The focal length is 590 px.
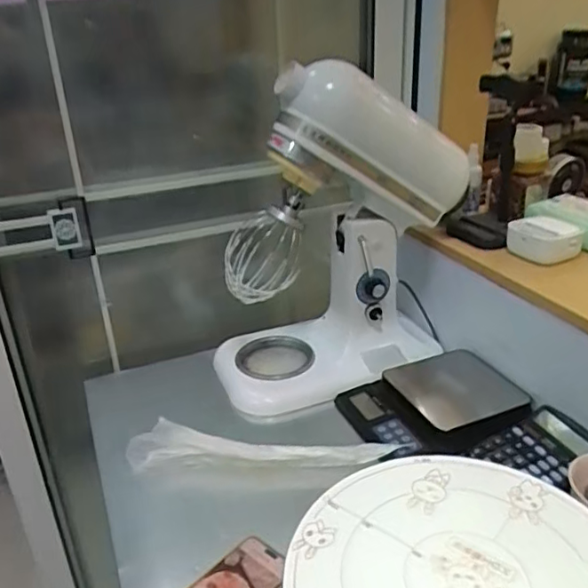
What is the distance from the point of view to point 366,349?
3.213 ft

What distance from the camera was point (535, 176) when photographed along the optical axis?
102.4cm

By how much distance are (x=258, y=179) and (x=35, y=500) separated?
834mm

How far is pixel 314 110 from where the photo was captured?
2.840 feet

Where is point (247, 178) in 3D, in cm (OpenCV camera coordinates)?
(-8.3, -20.6, 105.2)

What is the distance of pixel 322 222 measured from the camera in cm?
118.3

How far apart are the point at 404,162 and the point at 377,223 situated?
0.340 ft

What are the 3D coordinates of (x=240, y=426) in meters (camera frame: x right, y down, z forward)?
(-0.091, 0.224, 0.995)

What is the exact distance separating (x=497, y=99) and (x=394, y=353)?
466 millimetres

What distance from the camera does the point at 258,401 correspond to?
3.004 feet

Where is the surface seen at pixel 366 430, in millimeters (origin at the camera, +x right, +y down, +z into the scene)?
(106, 199, 861)

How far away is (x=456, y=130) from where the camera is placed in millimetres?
1038

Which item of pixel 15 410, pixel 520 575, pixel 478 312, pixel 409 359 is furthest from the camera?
pixel 15 410

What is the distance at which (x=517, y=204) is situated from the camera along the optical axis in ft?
3.41

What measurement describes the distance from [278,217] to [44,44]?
29.07 inches

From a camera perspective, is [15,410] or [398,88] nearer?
[398,88]

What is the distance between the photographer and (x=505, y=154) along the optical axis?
3.208 ft

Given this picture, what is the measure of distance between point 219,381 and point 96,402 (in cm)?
23.1

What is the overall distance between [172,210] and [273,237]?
0.782 ft

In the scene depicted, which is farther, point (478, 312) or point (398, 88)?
point (398, 88)

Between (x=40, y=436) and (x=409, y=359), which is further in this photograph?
(x=40, y=436)

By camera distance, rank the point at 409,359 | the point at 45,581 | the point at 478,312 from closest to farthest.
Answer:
the point at 478,312 < the point at 409,359 < the point at 45,581

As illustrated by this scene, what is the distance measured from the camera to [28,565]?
4.259 feet
